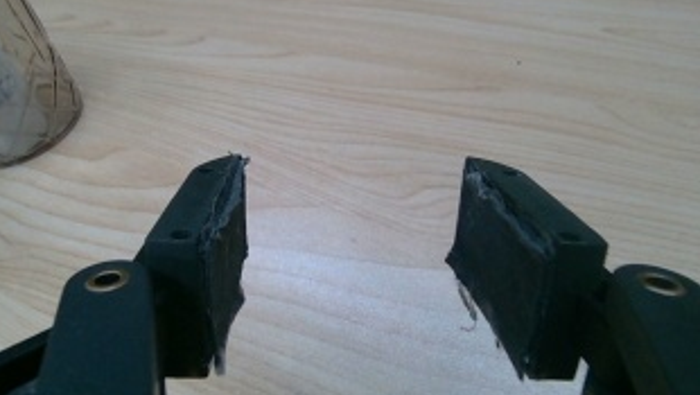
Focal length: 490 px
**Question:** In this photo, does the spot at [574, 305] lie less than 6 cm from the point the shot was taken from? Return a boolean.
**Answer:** false

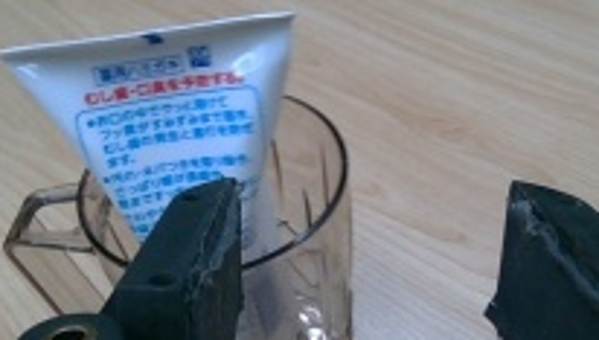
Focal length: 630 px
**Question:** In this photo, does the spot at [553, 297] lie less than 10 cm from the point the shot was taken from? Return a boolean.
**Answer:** true

